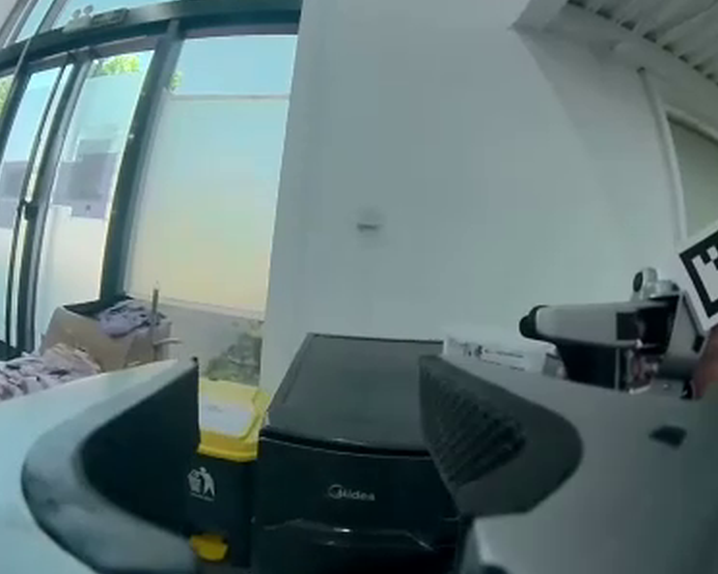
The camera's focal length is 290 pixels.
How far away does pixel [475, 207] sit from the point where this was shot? Around 116.9 cm
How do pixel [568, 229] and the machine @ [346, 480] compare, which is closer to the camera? The machine @ [346, 480]
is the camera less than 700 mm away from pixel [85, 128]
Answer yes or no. No
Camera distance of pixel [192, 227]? Around 135.9 cm
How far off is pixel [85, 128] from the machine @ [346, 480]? Around 233.1 cm
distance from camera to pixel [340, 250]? Around 112.8 cm
